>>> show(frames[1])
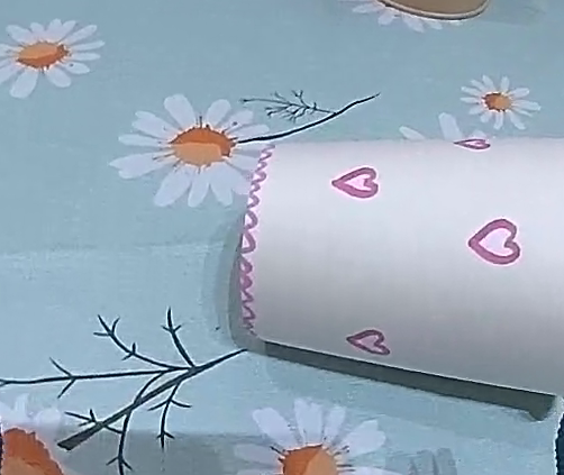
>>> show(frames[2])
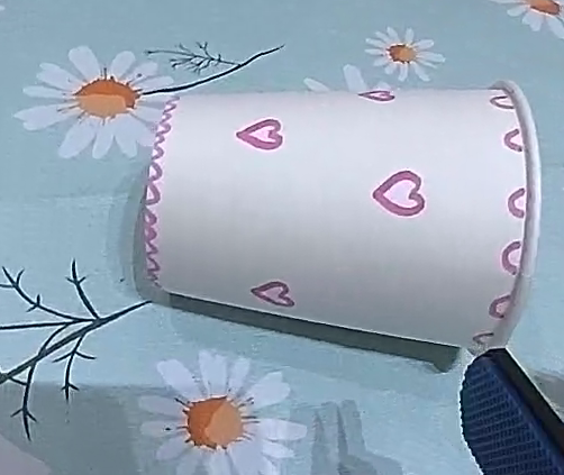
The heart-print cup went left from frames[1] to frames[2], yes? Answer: yes
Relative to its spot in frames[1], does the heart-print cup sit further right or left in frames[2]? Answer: left
